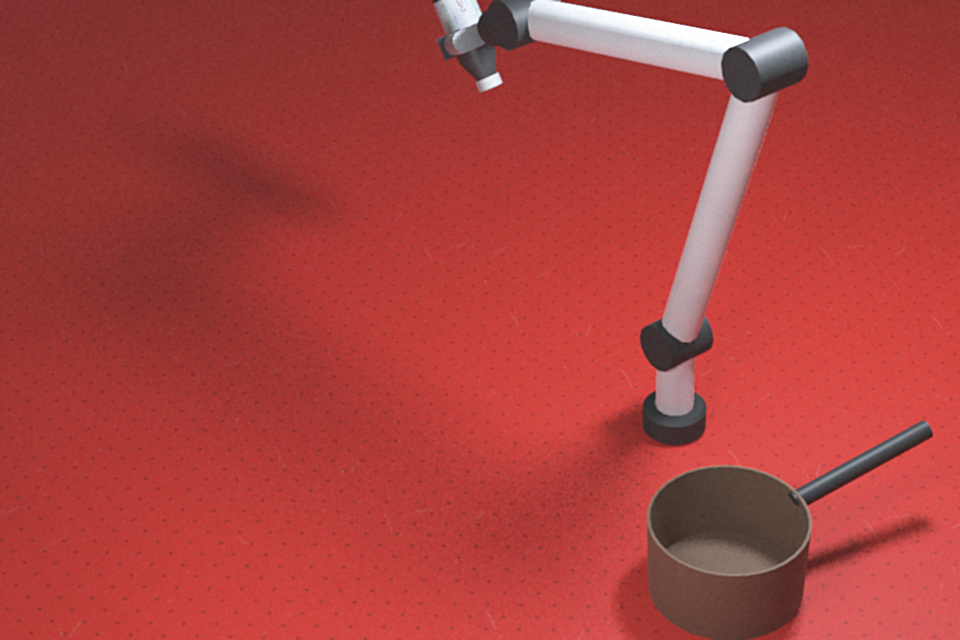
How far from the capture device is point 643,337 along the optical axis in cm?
211.2

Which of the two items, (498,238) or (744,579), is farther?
(498,238)

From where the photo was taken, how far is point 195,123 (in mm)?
2818

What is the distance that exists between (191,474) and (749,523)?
64.6cm

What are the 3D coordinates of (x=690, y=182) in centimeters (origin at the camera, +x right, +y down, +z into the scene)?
(29.9, -19.5, 262.7)

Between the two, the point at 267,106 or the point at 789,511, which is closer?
the point at 789,511

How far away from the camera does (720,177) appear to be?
1.892 metres

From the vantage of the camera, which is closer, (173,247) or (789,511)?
(789,511)

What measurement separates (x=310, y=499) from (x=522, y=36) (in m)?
0.577

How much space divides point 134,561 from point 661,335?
63.7 centimetres

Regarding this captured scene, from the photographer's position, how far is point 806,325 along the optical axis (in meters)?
2.342

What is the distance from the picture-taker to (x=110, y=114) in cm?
285.1

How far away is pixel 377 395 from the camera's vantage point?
2261 millimetres

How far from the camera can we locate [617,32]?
1.897m

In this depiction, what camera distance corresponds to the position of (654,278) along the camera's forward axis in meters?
2.439

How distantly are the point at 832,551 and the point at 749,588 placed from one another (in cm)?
18.5

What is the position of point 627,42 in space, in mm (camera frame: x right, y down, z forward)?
(151, -283, 1889)
